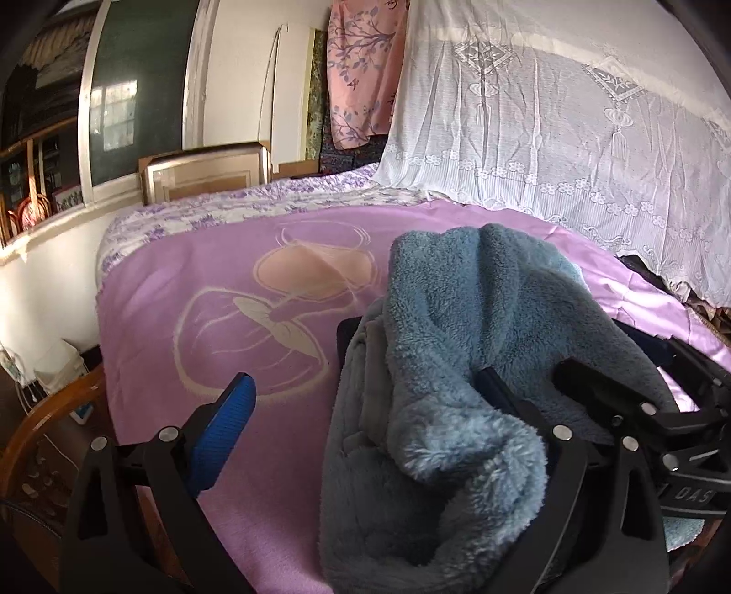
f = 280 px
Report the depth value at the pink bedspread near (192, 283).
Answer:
The depth is 271 mm.
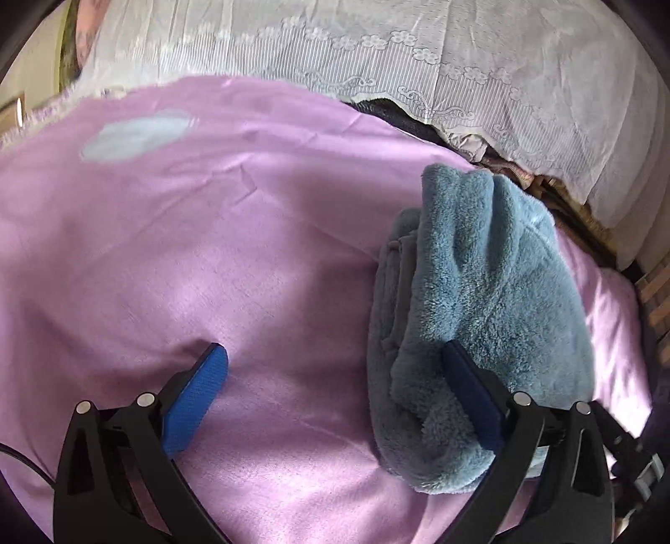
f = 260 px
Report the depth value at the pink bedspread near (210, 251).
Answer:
The depth is 139 mm.
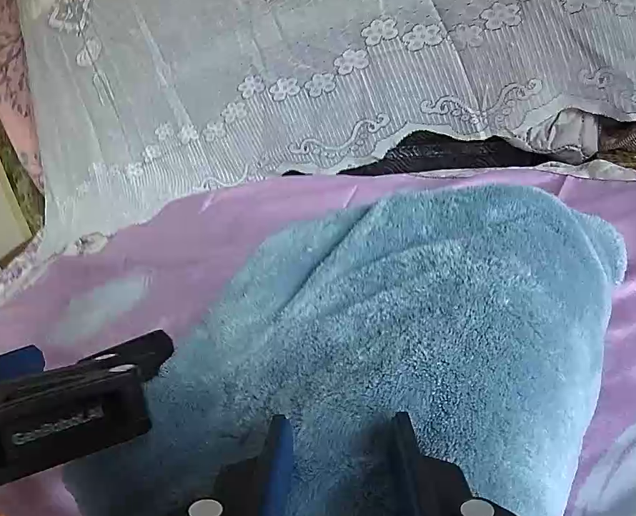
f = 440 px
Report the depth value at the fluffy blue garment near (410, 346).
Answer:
The depth is 121 mm.
